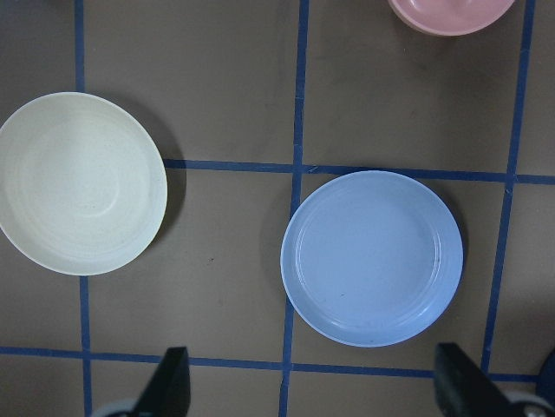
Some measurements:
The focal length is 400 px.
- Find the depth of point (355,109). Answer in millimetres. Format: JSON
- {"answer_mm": 447}
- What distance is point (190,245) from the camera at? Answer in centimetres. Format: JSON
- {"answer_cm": 47.5}
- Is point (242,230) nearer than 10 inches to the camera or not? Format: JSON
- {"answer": false}
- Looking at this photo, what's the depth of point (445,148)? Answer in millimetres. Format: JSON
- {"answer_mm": 450}
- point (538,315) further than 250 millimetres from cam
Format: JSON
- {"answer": true}
